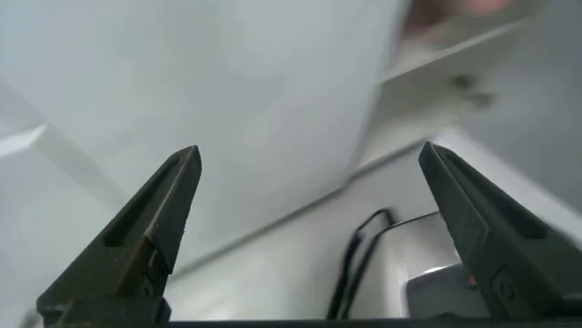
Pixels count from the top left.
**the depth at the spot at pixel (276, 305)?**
roughly 655 mm

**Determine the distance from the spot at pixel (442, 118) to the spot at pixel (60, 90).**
roughly 807 mm

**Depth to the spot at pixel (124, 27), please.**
roughly 198 mm

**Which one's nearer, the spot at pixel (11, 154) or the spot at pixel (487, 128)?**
the spot at pixel (11, 154)

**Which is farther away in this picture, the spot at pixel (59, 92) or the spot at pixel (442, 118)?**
the spot at pixel (442, 118)

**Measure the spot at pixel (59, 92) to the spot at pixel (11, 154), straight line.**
roughly 68 mm

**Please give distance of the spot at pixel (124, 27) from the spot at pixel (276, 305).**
roughly 611 mm

